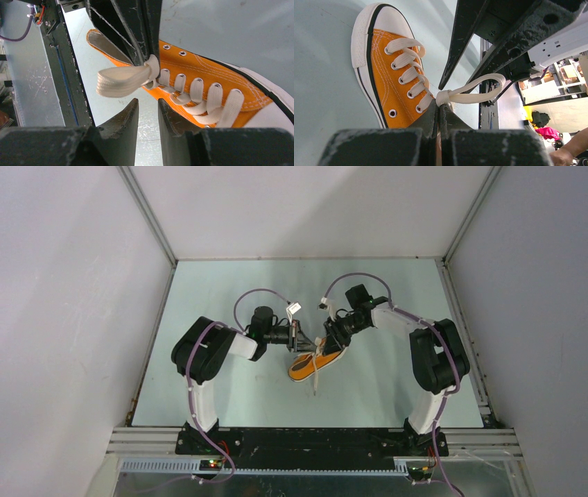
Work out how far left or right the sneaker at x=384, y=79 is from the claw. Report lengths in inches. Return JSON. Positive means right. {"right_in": -2}
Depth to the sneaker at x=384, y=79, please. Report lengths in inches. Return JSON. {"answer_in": 6}
